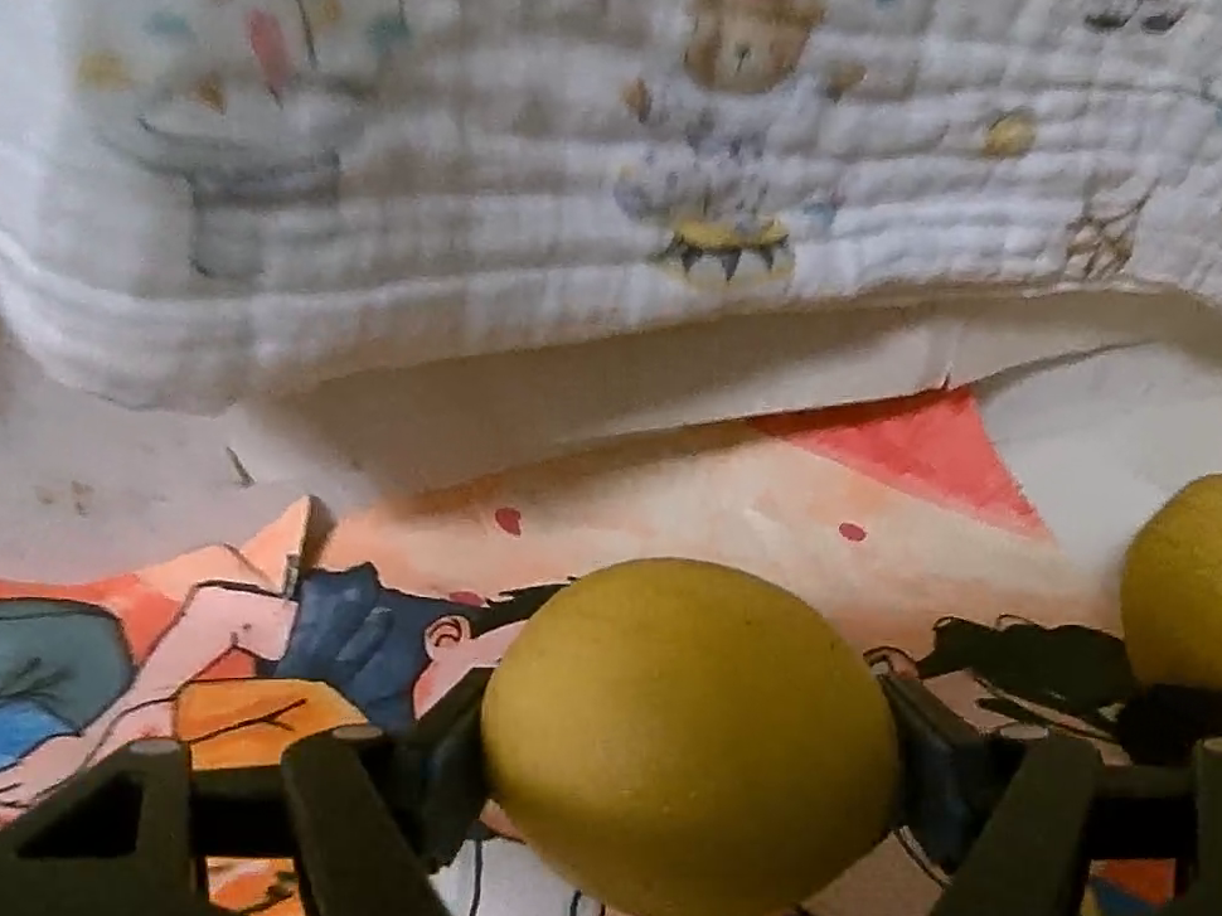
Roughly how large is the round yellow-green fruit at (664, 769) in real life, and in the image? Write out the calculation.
Real size ≈ 5.2 cm
Opposite edges: (560, 874), (820, 615)
Apparent size = √((820 − 560)² + (874 − 615)²) = 367 px
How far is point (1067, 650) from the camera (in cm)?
23.2
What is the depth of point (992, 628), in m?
0.239
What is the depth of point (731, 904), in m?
0.115
